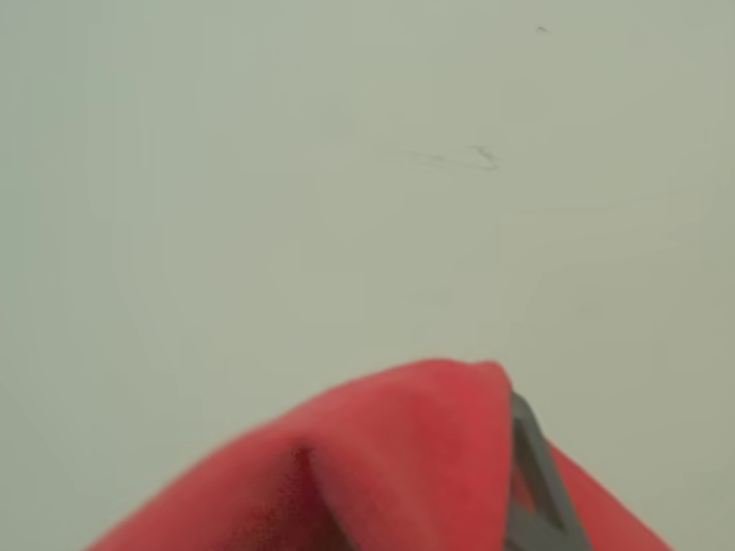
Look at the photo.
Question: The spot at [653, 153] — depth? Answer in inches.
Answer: 22.6 inches.

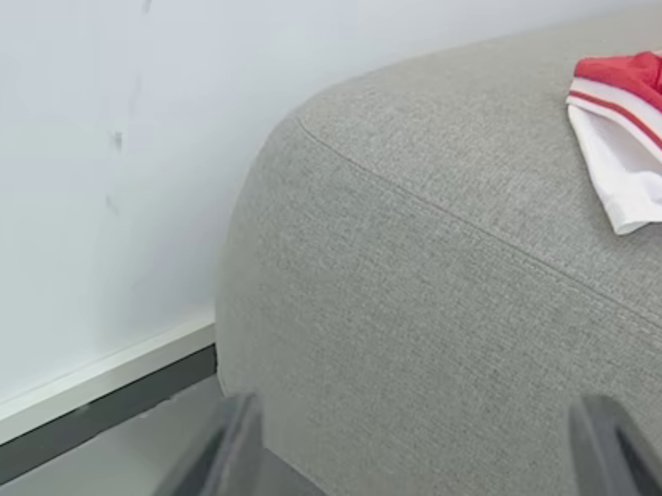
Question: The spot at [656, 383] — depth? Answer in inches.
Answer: 13.2 inches.

